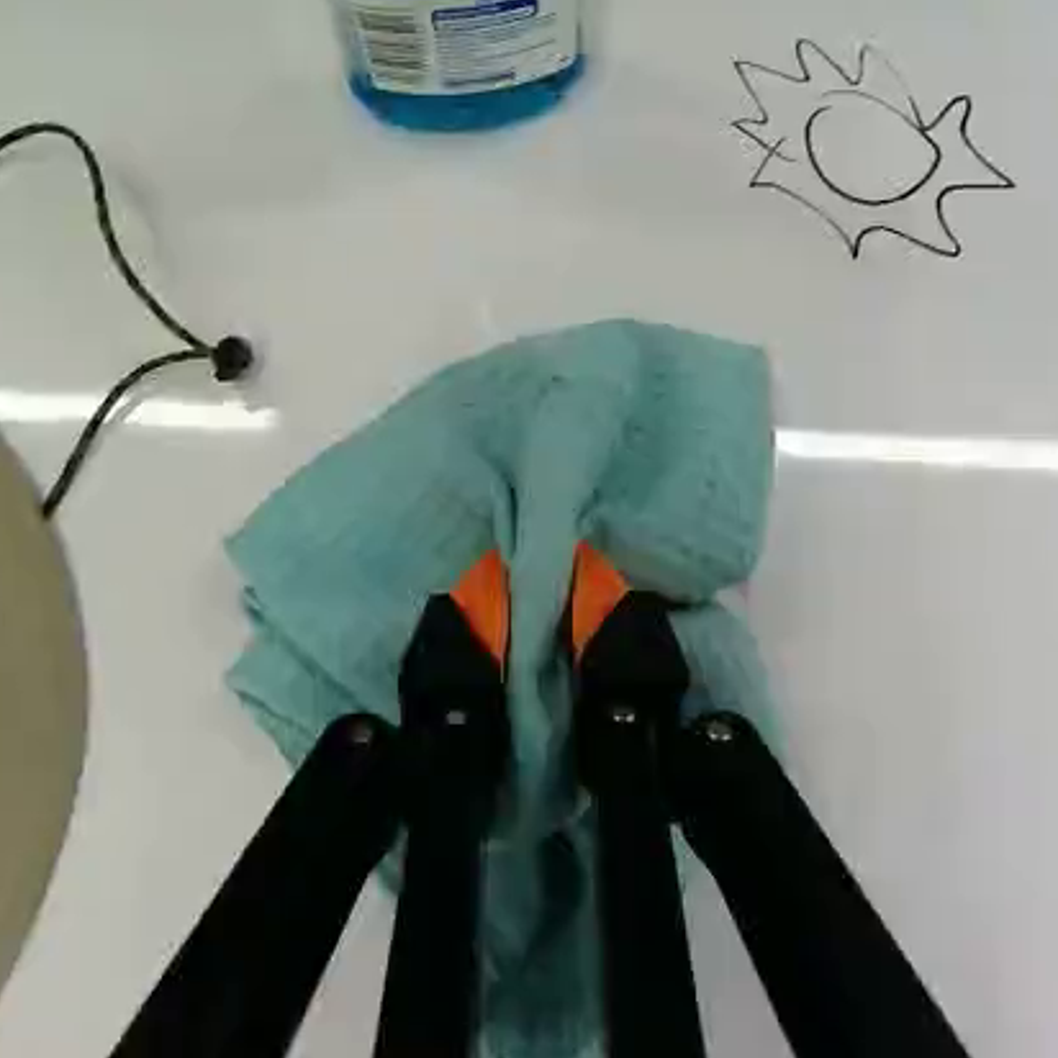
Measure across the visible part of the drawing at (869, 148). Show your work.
Real size ≈ 12.3 cm
Endpoints: (743, 60), (949, 204)
Size in the image = √((949 - 743)² + (204 - 60)²) = 251 px
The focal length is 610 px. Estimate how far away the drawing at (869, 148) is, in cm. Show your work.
Distance = focal length · real size / size in the image = 610 · 12.3 / 251 = 29.9 cm
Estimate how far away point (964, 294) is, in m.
0.260
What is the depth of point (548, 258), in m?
0.267
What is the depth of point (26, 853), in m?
0.186
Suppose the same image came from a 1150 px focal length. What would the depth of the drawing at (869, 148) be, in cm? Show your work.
Distance = focal length · real size / size in the image = 1150 · 12.3 / 251 = 56.4 cm
